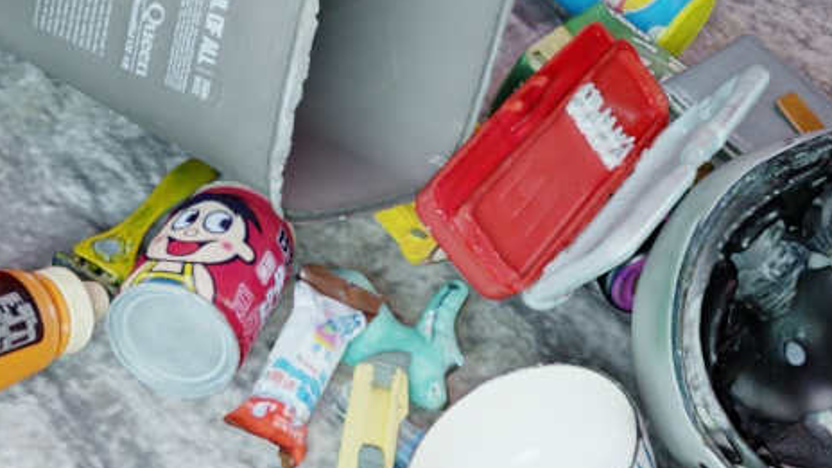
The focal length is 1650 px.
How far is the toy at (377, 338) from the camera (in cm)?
83.2
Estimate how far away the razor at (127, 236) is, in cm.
83.3
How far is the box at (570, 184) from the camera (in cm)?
86.3
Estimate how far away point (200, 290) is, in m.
0.749
